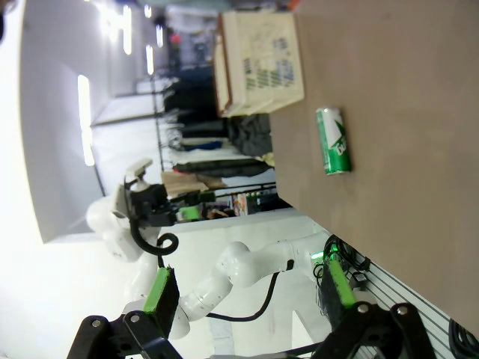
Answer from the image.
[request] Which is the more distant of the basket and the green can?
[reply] basket
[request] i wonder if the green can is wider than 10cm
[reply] Nope.
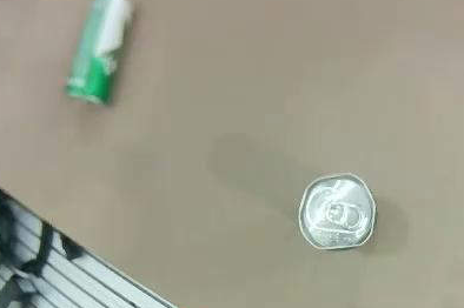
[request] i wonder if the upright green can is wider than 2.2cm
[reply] Yep.
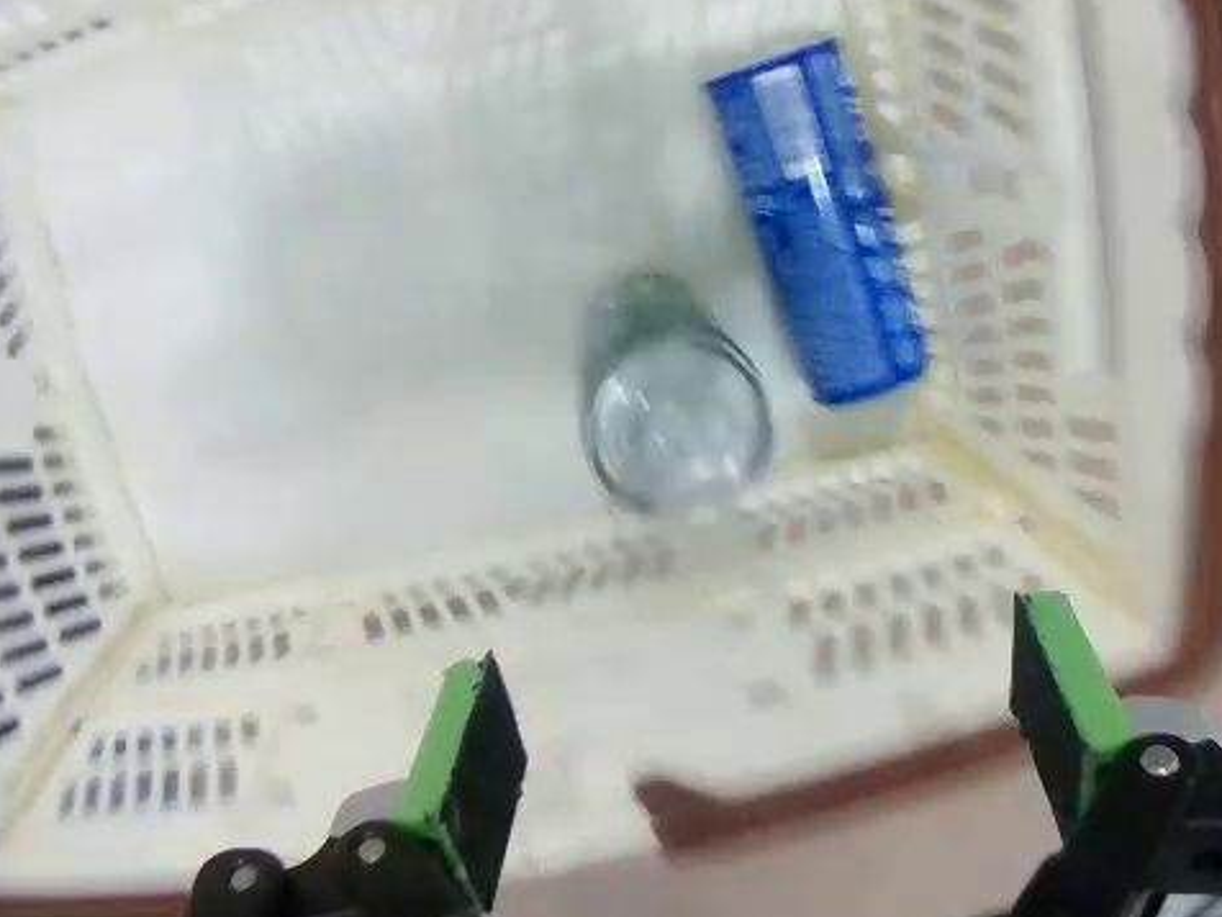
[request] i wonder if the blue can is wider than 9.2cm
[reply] Nope.
